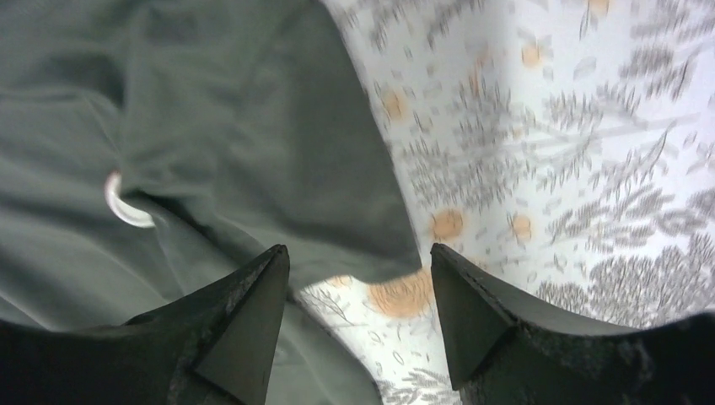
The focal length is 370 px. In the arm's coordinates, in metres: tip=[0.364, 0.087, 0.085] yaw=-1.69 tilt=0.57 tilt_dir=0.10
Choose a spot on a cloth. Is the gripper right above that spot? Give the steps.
Cloth: pixel (197, 94)
Spot straight below the gripper: (378, 195)
Error right in the picture ≈ -0.113 m
Error up in the picture ≈ 0.060 m
Picture right, in the arm's axes = (cos(yaw), sin(yaw)) = (cos(-1.69), sin(-1.69)) = (-0.119, -0.993)
Picture up, in the arm's axes = (-sin(yaw), cos(yaw)) = (0.993, -0.119)
Move = error right · picture right + error up · picture up = -0.113 · (-0.119, -0.993) + 0.060 · (0.993, -0.119) = (0.073, 0.105) m
Goal = tip + move = (0.364, 0.087) + (0.073, 0.105) = (0.437, 0.192) m
Distance to move = √(0.073² + 0.105²) = 0.128 m
Lined up (within 0.02 m)? 0.128 ≥ 0.02, so no
